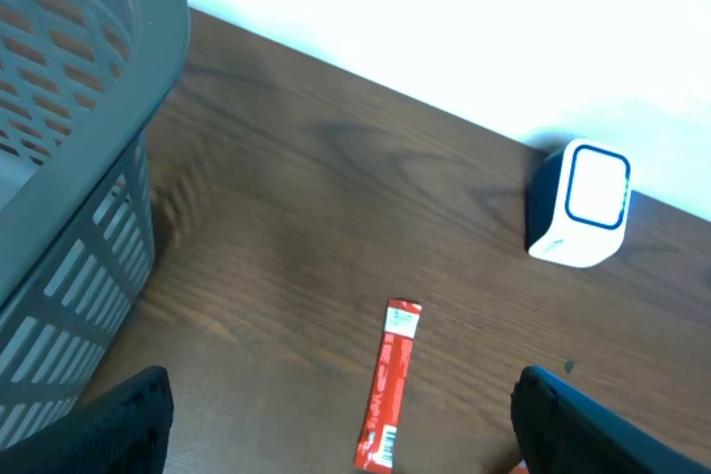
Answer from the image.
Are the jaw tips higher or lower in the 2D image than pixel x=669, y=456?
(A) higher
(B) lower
(A) higher
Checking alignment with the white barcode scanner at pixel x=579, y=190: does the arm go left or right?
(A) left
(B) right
(B) right
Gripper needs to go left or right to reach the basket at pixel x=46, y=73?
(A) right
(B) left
(B) left
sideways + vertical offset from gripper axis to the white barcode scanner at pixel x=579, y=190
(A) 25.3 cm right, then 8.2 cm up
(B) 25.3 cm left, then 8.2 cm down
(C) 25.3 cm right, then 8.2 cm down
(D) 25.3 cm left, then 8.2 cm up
(C) 25.3 cm right, then 8.2 cm down
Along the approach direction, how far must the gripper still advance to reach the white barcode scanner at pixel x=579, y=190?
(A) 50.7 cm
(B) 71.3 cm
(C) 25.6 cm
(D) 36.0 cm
(D) 36.0 cm
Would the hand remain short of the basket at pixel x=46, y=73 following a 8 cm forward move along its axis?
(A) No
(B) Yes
(B) Yes
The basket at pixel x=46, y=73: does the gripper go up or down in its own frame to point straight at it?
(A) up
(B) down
(A) up
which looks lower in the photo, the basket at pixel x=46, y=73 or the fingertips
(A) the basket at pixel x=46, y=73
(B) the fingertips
(B) the fingertips
